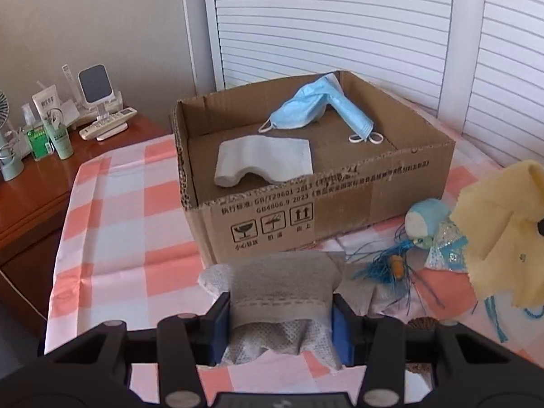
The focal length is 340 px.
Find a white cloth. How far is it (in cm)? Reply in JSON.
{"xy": [262, 162], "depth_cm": 36.0}
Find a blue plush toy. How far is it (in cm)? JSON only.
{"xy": [422, 225], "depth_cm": 28.0}
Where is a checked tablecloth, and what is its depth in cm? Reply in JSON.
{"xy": [113, 234], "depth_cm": 33.6}
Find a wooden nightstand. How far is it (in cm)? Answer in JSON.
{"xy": [13, 207], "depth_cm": 48.4}
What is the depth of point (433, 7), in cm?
44.1
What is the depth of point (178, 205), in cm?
37.1
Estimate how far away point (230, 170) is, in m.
0.347
